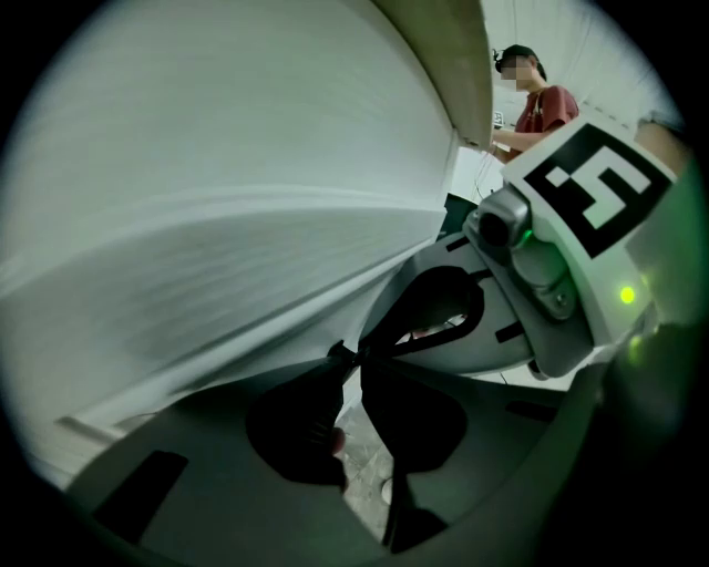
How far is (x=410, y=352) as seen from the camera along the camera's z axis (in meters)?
0.098

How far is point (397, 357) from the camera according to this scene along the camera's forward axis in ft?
0.330

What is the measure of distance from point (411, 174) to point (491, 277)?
87 millimetres

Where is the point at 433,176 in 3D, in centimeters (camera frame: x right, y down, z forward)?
(7.2, -9.5, 12.9)

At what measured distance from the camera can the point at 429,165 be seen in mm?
115

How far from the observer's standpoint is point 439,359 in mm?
88

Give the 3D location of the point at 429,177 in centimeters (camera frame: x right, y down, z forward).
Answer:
(6.4, -8.9, 12.2)

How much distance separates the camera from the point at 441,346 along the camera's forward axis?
91mm

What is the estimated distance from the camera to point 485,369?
0.071 metres

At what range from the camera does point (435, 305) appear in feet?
0.382

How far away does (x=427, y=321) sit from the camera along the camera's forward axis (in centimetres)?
11.9

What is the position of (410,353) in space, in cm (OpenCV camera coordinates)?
(3.6, 4.6, 9.8)

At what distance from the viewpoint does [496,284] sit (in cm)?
8.5
